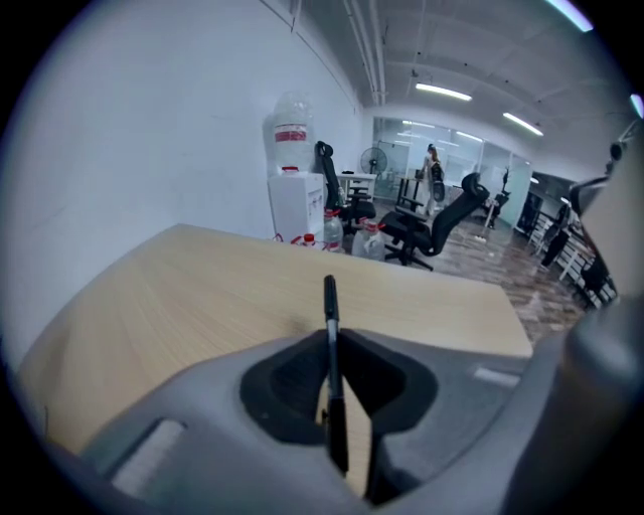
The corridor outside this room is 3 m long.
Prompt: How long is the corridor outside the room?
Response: 3 m

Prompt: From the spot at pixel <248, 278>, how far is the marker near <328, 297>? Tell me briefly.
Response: It's about 0.17 meters.

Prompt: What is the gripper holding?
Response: A dark pen or marker

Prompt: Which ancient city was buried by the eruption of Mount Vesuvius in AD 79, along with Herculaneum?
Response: Pompeii

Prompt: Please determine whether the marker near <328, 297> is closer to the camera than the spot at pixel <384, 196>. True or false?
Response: true

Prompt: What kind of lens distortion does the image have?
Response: Fisheye, with dark rounded corners

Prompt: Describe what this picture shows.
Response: A wide fisheye view from a gripper over a light wooden table, with an office behind it containing black chairs, a water dispenser, a fan and glass partitions.

